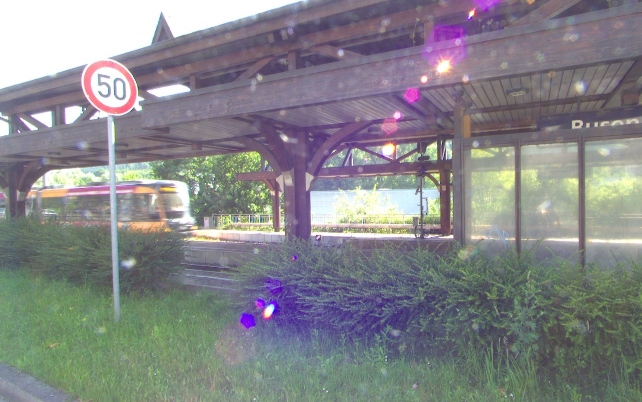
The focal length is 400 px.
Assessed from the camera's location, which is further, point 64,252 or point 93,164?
point 93,164

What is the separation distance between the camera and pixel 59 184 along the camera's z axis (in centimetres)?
2788

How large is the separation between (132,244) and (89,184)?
2364 centimetres

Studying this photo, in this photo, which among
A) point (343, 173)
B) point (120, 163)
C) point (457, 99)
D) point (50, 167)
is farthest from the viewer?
point (343, 173)

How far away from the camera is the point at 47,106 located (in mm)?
10864

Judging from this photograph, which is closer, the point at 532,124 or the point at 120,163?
the point at 532,124

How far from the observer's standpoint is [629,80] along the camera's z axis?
14.0 feet

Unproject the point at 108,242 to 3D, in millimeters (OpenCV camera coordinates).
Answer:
(-3593, 670, 6764)

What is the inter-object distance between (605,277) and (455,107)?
2893mm

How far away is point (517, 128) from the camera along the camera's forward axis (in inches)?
266

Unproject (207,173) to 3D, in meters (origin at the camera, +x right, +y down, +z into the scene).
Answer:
(-10.21, -2.35, 35.83)

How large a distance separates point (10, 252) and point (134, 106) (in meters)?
5.55

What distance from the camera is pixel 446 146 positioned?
19207 mm

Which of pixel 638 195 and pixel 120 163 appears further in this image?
pixel 120 163

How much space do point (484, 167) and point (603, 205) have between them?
1183mm

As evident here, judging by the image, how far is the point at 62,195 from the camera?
26.4 metres

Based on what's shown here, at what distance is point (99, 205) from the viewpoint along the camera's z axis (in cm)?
2801

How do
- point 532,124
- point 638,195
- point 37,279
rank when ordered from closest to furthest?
1. point 638,195
2. point 532,124
3. point 37,279

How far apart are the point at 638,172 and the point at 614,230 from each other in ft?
1.87

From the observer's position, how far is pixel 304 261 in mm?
4460

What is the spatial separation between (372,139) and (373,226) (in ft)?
47.5

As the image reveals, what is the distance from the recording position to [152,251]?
5.96 metres

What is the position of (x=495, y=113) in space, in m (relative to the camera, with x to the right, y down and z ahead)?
(2.63, -1.27, 5.94)
